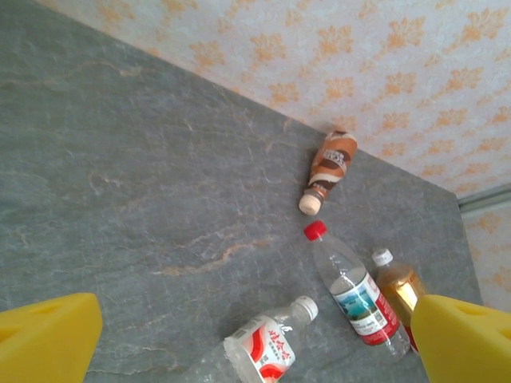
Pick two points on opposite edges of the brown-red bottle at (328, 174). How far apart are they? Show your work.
True size: about 5.3 cm
Edges: (311, 166), (339, 180)
Apparent size = sqrt((339 - 311)^2 + (180 - 166)^2) = 31 px
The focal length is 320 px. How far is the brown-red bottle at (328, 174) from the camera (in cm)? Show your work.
Distance from the camera = focal length * true size / apparent size = 320 * 5.3 / 31 = 54.7 cm
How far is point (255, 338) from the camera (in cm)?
34.1
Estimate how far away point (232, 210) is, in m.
0.447
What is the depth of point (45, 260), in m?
0.313
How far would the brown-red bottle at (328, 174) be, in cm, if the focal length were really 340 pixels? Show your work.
Distance from the camera = focal length * true size / apparent size = 340 * 5.3 / 31 = 58.1 cm
